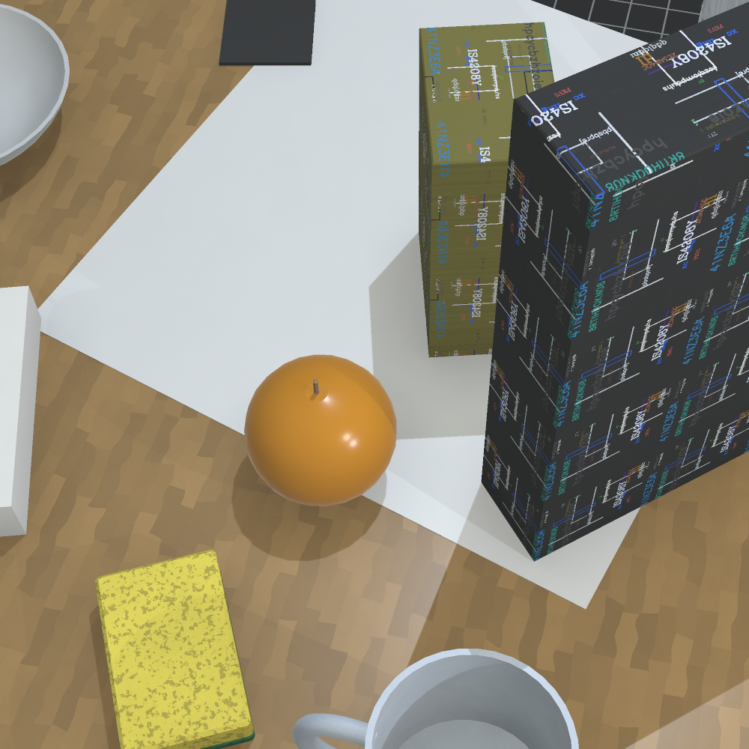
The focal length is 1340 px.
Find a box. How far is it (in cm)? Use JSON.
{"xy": [468, 170], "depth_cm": 64.8}
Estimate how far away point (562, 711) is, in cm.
57.3
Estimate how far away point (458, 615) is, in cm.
69.2
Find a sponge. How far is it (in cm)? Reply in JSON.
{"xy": [173, 656], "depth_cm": 65.8}
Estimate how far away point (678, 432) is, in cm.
66.9
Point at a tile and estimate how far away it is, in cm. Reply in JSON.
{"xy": [267, 33], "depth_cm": 93.1}
